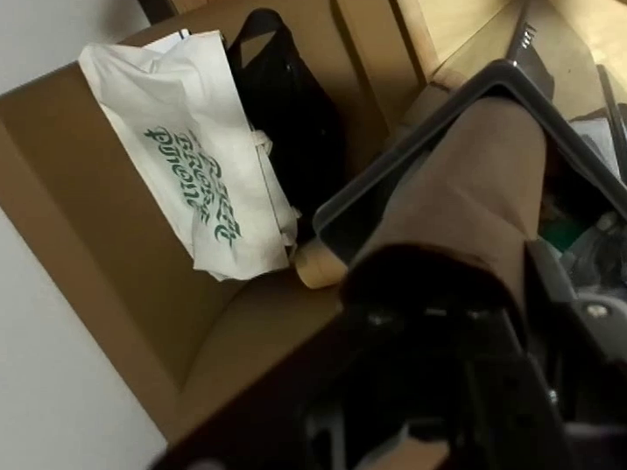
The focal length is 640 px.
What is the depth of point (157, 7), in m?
1.470
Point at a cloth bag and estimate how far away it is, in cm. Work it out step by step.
Location: (166, 94)
Edges: (150, 50), (255, 276)
Apparent size = √((255 - 150)² + (276 - 50)²) = 249 px
True size ≈ 39.8 cm
Depth = focal length × true size / apparent size = 640 × 39.8 / 249 = 102.3 cm
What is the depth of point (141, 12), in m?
1.422
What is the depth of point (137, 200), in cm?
113.6
